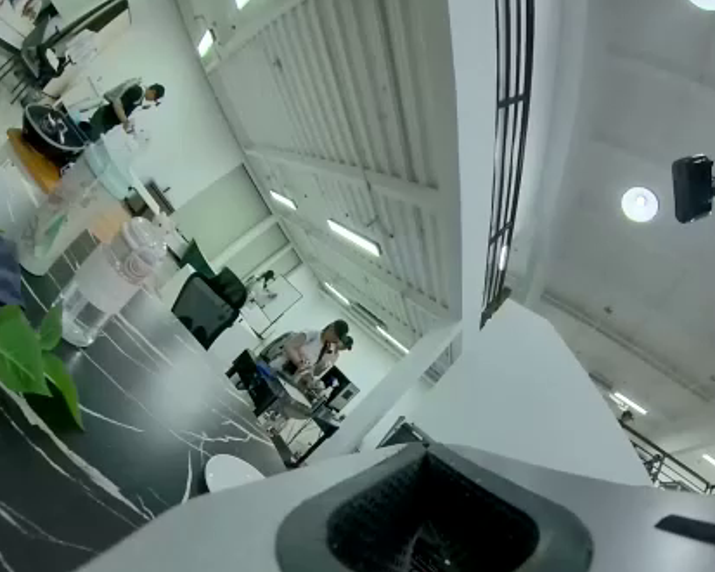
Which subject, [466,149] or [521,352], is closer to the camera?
[466,149]

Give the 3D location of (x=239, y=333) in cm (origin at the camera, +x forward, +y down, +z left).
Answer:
(418.2, 72.6, 191.5)

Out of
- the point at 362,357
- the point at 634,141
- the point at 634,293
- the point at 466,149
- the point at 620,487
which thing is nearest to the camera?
the point at 620,487

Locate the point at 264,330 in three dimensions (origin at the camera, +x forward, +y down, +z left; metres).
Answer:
(5.333, 0.862, 1.917)

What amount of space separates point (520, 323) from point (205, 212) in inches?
252.56

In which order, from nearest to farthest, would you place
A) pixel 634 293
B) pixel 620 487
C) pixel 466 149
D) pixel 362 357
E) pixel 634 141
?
pixel 620 487
pixel 466 149
pixel 634 141
pixel 634 293
pixel 362 357

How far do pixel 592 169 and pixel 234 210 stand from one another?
664.3cm

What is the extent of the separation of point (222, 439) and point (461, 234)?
7.180ft

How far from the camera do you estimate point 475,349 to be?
339.6cm

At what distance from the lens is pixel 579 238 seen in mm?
3195

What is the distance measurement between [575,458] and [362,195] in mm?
4273

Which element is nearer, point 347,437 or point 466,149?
point 466,149

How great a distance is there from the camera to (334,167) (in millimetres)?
3319

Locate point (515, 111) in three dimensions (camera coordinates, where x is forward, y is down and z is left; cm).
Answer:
(194.7, -169.3, -135.4)

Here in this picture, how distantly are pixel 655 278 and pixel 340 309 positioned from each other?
19.424ft

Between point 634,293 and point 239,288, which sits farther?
point 634,293

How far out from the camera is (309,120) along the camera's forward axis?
3.136 m

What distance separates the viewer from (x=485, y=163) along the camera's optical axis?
181.6 cm

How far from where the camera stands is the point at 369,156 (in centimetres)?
279.1

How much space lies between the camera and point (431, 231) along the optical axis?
9.035 feet

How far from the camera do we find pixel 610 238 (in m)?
2.758

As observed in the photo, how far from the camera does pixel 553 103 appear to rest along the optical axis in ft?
7.967

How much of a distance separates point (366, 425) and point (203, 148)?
225.46 inches
